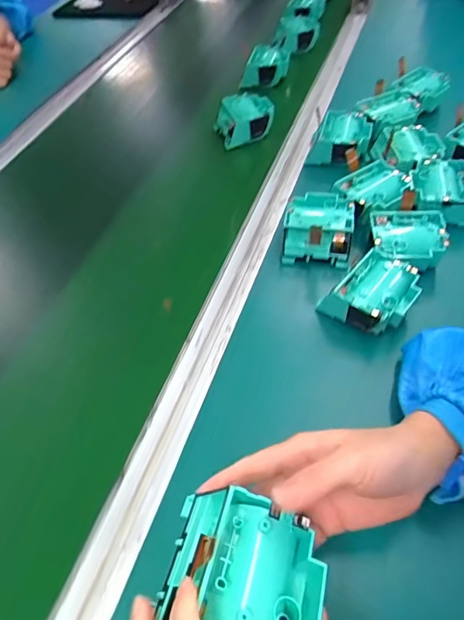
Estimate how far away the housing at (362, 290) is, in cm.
42.7
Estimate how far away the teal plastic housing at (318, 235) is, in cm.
49.6
